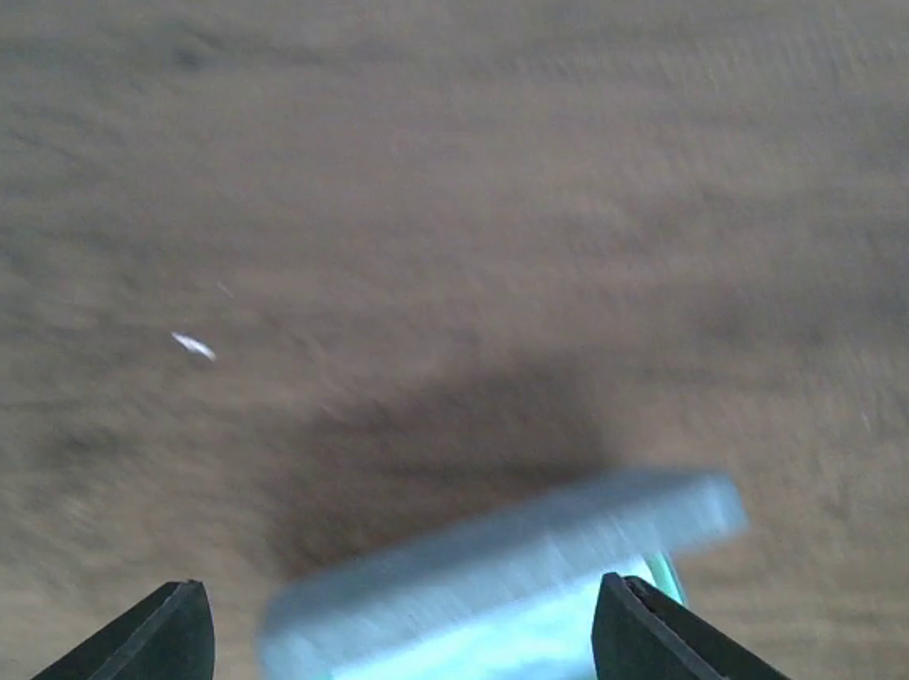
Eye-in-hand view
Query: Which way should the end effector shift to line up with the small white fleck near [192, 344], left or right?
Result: I'd say left.
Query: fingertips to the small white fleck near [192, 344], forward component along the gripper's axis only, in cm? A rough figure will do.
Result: 19 cm or so.
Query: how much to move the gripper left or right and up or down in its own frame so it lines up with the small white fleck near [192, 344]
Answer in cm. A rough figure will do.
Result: You'd move 9 cm left and 3 cm down.
